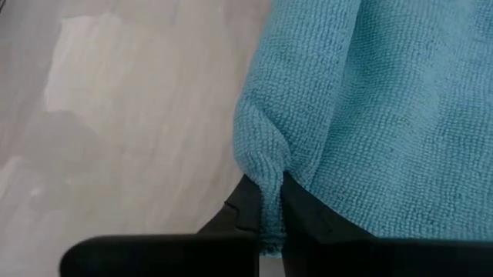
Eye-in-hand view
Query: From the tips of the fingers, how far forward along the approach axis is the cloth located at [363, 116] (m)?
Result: 0.018 m
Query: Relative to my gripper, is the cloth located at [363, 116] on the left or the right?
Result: right
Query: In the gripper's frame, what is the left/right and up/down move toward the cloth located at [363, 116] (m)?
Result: right by 0.044 m; up by 0.025 m
